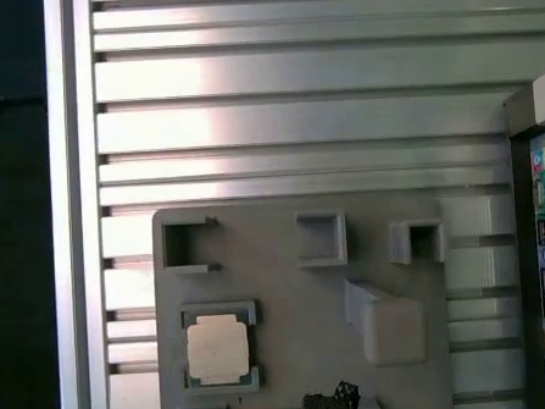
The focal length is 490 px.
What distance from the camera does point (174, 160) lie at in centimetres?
37.7

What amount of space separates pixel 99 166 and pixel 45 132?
95.6cm

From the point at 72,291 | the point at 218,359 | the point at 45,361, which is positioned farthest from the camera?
the point at 45,361

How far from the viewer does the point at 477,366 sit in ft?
1.17

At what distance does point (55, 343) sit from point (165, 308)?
96.6 cm

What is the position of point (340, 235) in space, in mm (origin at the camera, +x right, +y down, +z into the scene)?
(46, 21, 322)

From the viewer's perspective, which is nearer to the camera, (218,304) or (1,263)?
(218,304)

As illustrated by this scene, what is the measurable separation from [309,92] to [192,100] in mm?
90

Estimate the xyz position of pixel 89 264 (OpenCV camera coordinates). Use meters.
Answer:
(-0.139, 0.046, 0.372)

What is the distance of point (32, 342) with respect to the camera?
3.869ft

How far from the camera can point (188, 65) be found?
38.1 centimetres

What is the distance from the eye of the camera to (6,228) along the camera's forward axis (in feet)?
3.96

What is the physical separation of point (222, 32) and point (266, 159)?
0.10m

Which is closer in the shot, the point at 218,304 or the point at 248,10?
the point at 218,304

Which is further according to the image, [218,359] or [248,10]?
[248,10]

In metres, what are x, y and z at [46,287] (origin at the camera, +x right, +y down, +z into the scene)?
(-0.548, 0.202, 1.190)

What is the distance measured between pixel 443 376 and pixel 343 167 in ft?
0.57

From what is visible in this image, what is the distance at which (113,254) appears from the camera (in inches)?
14.64

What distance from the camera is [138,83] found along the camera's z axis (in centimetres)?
38.1

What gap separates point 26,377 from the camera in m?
1.17

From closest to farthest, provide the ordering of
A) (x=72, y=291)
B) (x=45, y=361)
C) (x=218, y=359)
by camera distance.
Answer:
(x=218, y=359), (x=72, y=291), (x=45, y=361)

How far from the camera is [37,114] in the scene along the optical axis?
122.9 cm

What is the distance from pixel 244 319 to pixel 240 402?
0.212 ft
